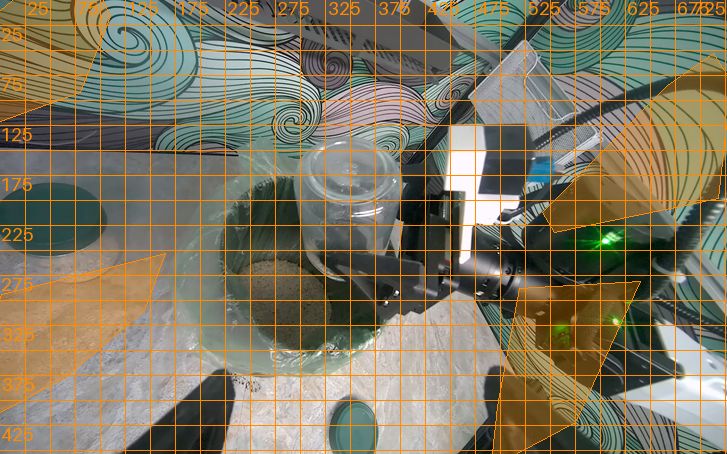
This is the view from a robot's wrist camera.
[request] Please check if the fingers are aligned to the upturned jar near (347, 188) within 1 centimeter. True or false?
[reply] false
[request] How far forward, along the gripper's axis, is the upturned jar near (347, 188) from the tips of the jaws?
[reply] about 11.0 centimeters
